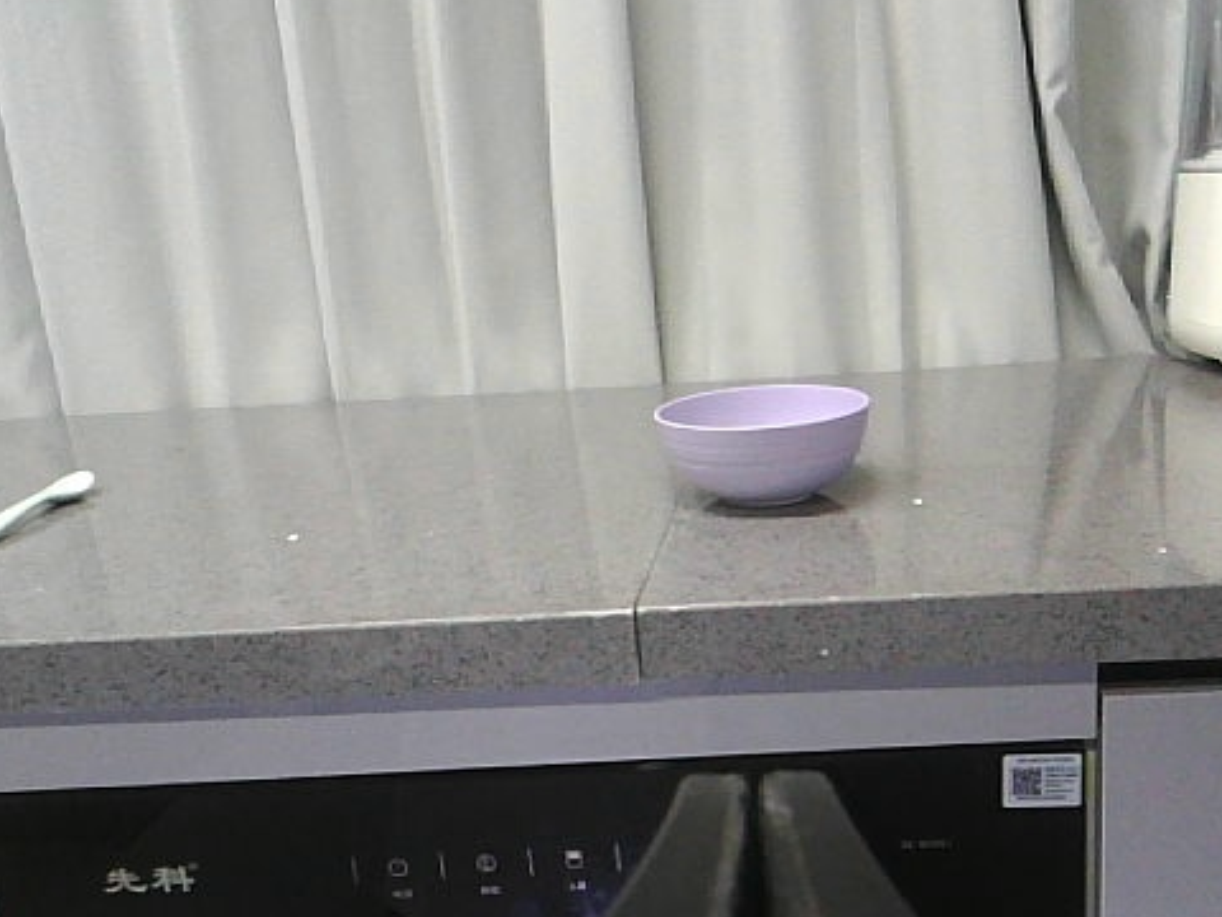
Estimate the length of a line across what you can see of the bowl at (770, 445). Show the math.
Physical size ~ 11.8 cm
Opposite edges: (663, 445), (859, 445)
Size in pixels = 859 - 663 = 196 px
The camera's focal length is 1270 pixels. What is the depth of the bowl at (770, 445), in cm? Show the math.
Distance = focal length * physical size / size in pixels = 1270 * 11.8 / 196 = 76.5 cm
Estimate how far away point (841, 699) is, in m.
0.641
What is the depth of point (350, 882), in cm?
69.1
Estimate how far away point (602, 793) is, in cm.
66.9
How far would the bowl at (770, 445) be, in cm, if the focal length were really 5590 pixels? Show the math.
Distance = focal length * physical size / size in pixels = 5590 * 11.8 / 196 = 336.5 cm
